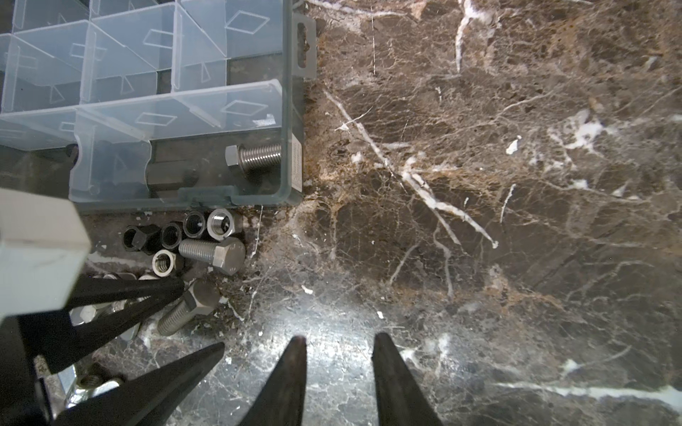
1. To center the translucent grey plastic organizer box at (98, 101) on the gripper's axis, what sideways and vertical motion is required (centimeters)? Round it. Return JSON. Use signs: + is right and up.
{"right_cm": -18, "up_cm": 8}
2. Identify whether the screw at (226, 253) is left or right of the gripper in the image. Return JSON.
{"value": "left"}
3. if the hand moves 30 centimeters straight ahead, does it still fall short of the translucent grey plastic organizer box
Return JSON.
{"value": false}
4. how far ahead of the gripper tips is the screw at (226, 253) along its axis
Give it in centimeters. Round it. Return JSON.
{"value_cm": 8}
